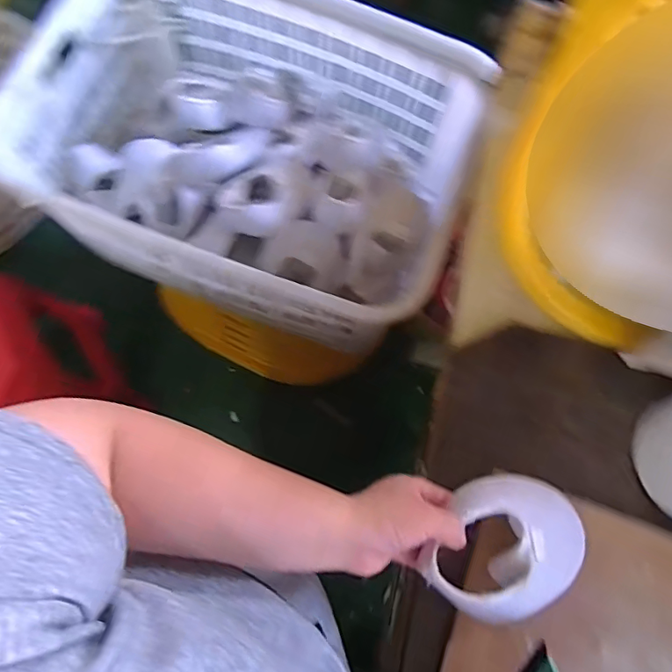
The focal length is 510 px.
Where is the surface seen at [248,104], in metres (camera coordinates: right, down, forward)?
(-0.151, -0.398, 0.873)

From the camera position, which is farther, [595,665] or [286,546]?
[595,665]

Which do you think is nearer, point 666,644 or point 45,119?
point 666,644

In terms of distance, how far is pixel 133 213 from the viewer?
2.773 feet

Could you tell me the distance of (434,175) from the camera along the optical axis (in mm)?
926

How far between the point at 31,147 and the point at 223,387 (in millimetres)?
789

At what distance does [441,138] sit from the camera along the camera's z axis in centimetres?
89.1

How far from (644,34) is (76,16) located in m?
0.784

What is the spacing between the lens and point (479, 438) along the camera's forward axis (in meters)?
0.543

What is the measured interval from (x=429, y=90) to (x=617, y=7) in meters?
0.303

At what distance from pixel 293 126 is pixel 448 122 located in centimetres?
26.7

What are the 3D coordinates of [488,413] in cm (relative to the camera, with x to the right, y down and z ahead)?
(16.5, 8.3, 55.0)

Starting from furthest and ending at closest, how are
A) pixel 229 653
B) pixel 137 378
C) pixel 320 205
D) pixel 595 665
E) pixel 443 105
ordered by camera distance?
pixel 137 378 > pixel 443 105 > pixel 320 205 > pixel 595 665 > pixel 229 653

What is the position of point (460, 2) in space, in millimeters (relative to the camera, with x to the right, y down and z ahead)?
(475, -1274, 1951)

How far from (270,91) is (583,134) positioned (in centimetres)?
52.9

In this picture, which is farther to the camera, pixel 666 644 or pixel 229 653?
pixel 666 644

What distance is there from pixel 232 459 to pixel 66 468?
0.394 feet

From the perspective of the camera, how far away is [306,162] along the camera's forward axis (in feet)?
2.827

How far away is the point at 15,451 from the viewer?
0.224m

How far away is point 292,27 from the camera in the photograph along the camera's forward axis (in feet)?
2.821

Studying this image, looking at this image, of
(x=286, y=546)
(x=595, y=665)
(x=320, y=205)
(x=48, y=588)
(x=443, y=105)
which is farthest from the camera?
(x=443, y=105)

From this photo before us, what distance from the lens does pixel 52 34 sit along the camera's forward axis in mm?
739

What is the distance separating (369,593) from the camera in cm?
111.3
